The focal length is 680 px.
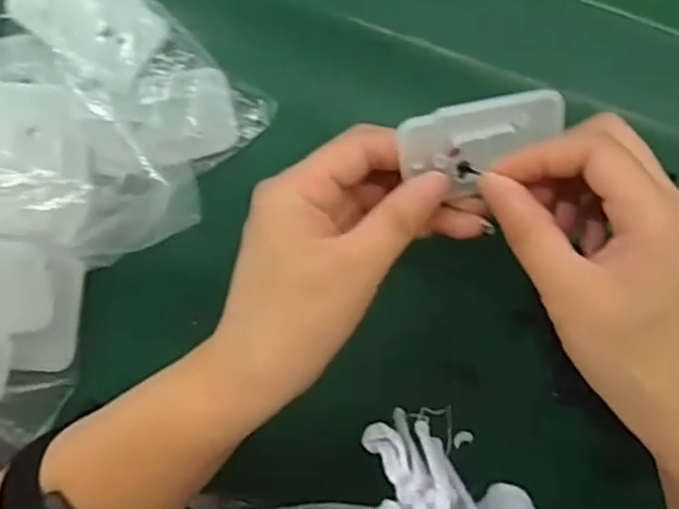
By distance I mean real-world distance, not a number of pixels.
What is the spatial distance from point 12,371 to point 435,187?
8.60 inches

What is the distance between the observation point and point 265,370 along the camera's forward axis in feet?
0.839

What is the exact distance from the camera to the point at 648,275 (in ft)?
0.753

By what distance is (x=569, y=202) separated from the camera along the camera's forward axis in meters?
0.273

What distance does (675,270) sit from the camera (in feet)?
0.748

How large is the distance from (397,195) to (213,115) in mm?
119

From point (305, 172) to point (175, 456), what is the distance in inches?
4.45

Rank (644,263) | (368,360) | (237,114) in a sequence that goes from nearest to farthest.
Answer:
(644,263) < (237,114) < (368,360)

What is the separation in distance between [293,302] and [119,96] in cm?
14.0

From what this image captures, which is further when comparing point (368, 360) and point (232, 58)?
point (368, 360)

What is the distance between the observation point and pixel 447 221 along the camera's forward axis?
0.285 metres

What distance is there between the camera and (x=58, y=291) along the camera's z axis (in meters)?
0.342

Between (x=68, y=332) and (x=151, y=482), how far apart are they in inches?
4.36

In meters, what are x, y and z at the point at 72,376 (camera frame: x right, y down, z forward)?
(-0.125, 0.057, 0.355)

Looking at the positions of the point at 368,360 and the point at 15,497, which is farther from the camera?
the point at 368,360

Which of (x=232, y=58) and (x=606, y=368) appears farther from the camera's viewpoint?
(x=232, y=58)

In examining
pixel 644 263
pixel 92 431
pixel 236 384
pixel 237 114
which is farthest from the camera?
pixel 237 114

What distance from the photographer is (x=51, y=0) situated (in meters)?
0.337

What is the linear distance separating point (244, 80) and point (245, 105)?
0.013 metres

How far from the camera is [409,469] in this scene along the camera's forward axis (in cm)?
25.6

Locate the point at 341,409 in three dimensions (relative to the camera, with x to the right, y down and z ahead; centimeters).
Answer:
(0.5, 9.8, 44.7)

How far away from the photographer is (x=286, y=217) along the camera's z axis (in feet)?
0.829

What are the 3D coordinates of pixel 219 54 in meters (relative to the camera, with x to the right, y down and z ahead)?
(-0.058, -0.101, 0.349)
